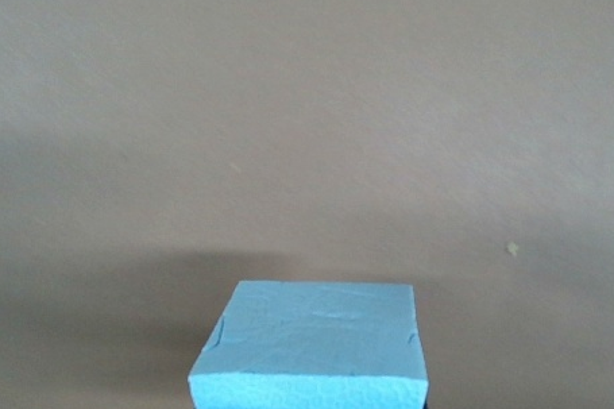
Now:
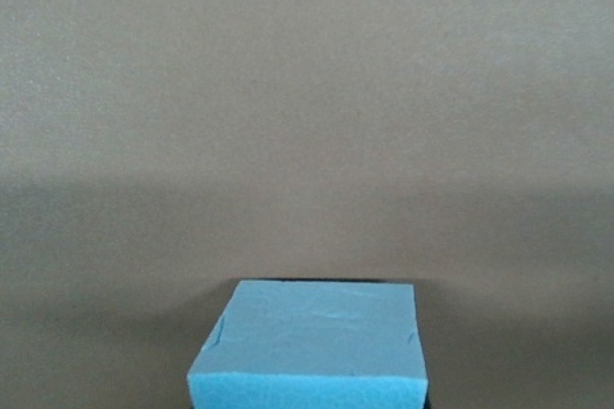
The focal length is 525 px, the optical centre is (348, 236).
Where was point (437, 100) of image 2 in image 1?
[576, 337]
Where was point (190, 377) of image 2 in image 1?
moved
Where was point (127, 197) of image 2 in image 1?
hidden
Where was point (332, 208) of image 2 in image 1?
[502, 398]
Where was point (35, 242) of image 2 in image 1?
hidden
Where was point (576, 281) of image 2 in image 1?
out of view
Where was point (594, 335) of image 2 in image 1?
out of view
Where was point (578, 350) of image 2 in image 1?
out of view
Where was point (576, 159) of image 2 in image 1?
out of view
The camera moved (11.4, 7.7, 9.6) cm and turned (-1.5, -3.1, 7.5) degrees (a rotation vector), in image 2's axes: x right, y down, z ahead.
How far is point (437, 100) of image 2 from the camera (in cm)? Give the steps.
Match in image 1: (576, 337)
Lens distortion: small
With the camera's turn undone = (576, 337) rotated by (1.5, 3.1, -7.5) degrees = (620, 292)
Parallax in y = 292 - 100 = 192 px
Pixels from centre = 292 - 236 = 56 px
Depth = (focal length · move down - pixels from centre · move ahead) / parallax = (525 · 7.7 - 56 · 9.6) / 192 = (4042.5 - 537.6) / 192 = 3504.9 / 192 = 18.3 cm
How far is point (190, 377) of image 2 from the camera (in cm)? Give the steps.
Match in image 1: it moved, so can't triangulate
Depth by eye ≈ 11.9 cm
